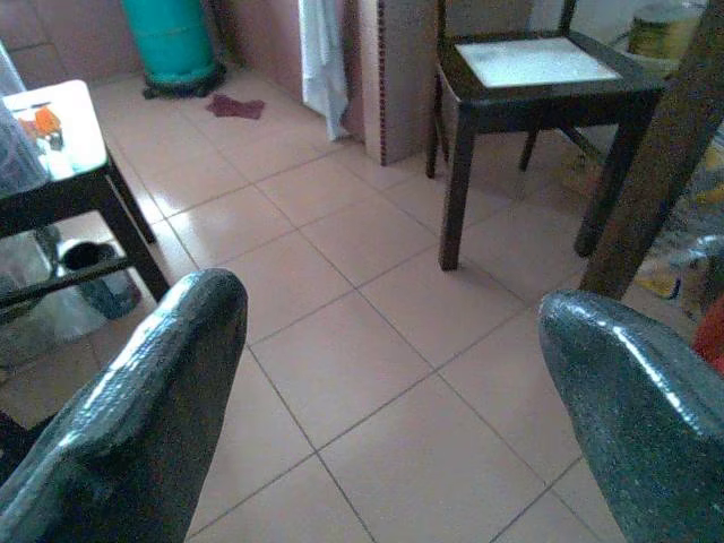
range offset point (239, 330) behind point (130, 346): 2.8 centimetres
point (308, 474) z-depth: 77.7 centimetres
lens-to-point (336, 336) distance: 96.2 centimetres
farther from camera (point (235, 342) vs point (23, 143)): point (23, 143)
